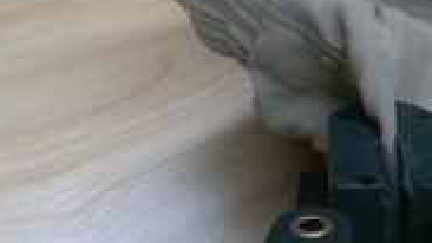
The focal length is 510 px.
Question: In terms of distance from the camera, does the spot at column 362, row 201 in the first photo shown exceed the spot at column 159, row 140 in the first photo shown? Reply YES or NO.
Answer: NO

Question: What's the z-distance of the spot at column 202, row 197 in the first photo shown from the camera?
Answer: Roughly 177mm

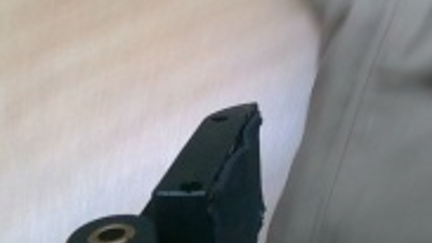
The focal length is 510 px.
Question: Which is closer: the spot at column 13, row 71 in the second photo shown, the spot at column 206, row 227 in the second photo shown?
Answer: The spot at column 206, row 227 in the second photo shown

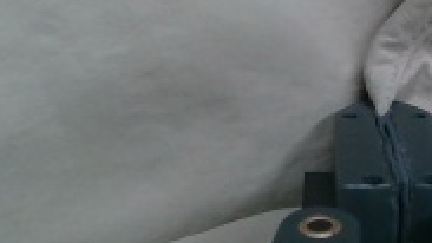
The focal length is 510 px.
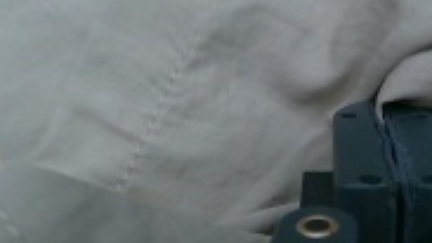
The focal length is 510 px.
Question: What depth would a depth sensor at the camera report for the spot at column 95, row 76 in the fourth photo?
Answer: Roughly 134mm

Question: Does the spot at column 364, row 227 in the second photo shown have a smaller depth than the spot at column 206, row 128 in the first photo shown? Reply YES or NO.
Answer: YES

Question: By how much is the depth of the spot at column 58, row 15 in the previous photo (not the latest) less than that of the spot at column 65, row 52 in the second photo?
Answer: 73mm

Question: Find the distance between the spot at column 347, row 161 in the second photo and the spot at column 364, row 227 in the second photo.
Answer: Roughly 23mm

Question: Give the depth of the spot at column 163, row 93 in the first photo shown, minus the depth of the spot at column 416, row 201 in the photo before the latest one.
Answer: 125mm

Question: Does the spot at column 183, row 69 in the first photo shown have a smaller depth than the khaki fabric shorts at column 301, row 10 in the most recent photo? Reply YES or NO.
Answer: NO

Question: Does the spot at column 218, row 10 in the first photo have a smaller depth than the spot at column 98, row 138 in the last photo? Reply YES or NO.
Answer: NO

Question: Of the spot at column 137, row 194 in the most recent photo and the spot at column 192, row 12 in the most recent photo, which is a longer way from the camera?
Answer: The spot at column 192, row 12 in the most recent photo

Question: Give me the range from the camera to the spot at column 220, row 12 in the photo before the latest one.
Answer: Roughly 116mm

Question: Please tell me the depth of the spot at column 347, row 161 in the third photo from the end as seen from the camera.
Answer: Roughly 148mm

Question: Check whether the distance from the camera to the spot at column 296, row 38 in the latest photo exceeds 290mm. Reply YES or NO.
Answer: NO

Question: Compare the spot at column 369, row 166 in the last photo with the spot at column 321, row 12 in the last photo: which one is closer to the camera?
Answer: The spot at column 369, row 166 in the last photo

